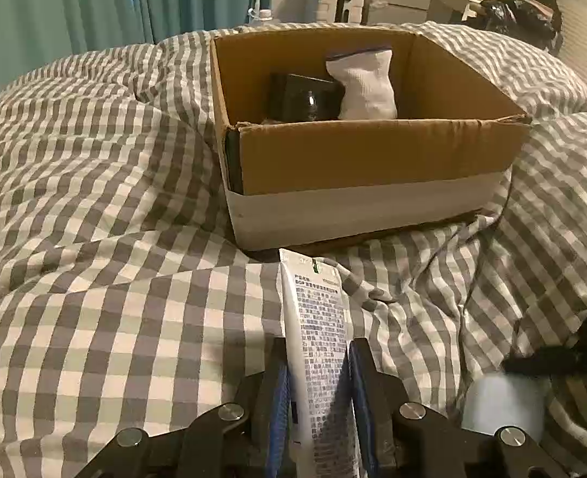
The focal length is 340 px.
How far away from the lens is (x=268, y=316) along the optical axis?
6.41 inches

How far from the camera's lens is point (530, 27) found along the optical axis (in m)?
0.993

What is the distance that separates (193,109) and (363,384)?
33.5 centimetres

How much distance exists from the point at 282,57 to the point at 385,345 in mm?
275

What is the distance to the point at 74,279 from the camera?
5.42 inches

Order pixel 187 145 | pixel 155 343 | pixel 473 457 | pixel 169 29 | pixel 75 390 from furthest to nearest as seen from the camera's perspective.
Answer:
1. pixel 169 29
2. pixel 187 145
3. pixel 155 343
4. pixel 75 390
5. pixel 473 457

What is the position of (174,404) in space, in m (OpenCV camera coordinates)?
(-0.045, 0.059, 0.107)

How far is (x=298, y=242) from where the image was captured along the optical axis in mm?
221

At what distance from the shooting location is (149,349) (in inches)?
4.83

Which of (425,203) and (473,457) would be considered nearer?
(473,457)

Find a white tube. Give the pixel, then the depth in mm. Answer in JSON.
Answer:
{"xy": [322, 397], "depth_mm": 99}

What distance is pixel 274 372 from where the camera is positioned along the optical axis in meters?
0.099

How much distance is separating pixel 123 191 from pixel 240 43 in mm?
179

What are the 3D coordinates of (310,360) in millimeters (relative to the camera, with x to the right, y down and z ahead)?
(5, 40, 105)

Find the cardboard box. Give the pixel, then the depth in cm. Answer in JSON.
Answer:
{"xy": [362, 153], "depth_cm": 17.6}

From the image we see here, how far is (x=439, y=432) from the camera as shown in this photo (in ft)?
0.209

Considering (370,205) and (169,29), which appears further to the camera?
(169,29)

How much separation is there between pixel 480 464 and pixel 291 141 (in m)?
0.152

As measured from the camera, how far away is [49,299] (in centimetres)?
12.1
